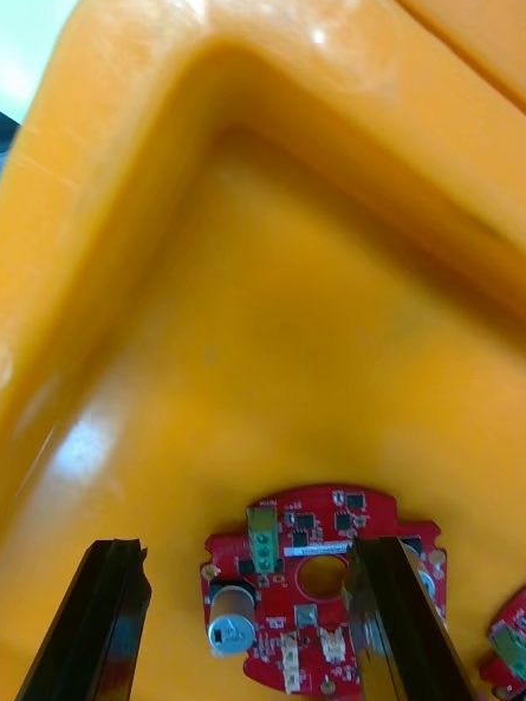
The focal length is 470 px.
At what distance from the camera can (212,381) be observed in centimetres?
15.3

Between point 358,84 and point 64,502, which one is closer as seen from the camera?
point 358,84

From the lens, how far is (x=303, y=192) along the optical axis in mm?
132

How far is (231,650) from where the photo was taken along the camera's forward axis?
0.163 meters

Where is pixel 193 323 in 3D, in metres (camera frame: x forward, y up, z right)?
(0.146, 0.009, -0.022)

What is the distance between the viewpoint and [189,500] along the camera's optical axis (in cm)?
17.1

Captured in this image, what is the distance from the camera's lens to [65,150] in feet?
0.224

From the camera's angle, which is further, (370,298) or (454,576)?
(454,576)

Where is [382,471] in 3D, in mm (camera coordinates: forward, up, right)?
(168, -43, 43)

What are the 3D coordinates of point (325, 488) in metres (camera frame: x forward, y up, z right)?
(0.168, -0.049, 0.022)

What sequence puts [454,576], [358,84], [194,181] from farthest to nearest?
1. [454,576]
2. [194,181]
3. [358,84]

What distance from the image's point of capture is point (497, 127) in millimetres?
70

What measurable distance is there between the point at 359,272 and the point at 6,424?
4.04 inches

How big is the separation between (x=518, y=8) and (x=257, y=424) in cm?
13.8

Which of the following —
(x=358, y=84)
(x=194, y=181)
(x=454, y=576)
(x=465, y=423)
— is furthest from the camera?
(x=454, y=576)

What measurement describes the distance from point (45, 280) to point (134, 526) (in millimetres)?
126

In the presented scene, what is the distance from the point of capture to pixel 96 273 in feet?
0.295

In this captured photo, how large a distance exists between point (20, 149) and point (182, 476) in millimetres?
125

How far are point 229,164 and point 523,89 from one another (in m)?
0.081

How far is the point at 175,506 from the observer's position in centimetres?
17.2

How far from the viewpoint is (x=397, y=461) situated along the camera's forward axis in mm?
167

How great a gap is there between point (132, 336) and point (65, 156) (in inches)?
3.26

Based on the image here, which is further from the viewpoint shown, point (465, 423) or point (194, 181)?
point (465, 423)
